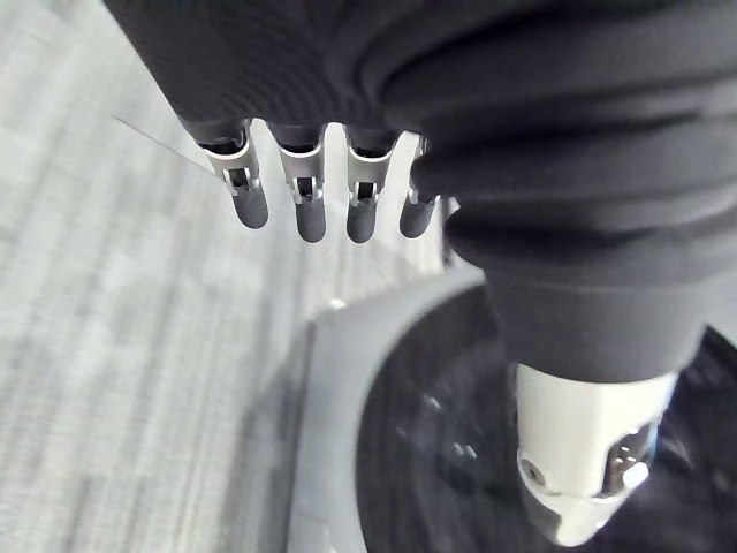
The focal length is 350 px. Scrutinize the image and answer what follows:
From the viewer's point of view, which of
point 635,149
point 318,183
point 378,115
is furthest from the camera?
point 318,183

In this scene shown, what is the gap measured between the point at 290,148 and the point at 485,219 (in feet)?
0.325

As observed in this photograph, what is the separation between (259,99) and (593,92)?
0.056m

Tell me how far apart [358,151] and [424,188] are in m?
0.082

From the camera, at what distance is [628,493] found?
0.094 metres

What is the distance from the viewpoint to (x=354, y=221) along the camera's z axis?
0.797 feet

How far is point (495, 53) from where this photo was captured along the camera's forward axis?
4.2 centimetres

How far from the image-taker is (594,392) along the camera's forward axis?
70 mm

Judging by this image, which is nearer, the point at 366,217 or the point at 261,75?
the point at 261,75

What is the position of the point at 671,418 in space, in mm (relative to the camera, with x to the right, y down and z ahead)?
(231, 102, 274)

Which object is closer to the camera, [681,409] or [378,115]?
[378,115]

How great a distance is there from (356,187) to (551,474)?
5.70 inches

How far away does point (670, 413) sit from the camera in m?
0.274

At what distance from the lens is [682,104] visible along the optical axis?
3.9cm

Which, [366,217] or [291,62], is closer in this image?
[291,62]

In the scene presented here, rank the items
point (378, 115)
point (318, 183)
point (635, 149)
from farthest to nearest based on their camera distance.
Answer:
point (318, 183), point (378, 115), point (635, 149)

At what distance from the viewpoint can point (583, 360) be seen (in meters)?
0.065

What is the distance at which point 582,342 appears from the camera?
6.3 centimetres

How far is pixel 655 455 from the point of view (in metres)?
0.276

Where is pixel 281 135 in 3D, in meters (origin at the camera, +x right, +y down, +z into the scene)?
(-0.031, -0.049, 0.112)

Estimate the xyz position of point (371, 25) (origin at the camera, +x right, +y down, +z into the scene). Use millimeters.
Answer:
(-1, -34, 45)

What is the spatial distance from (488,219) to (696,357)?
287 millimetres

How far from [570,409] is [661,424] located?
0.918ft
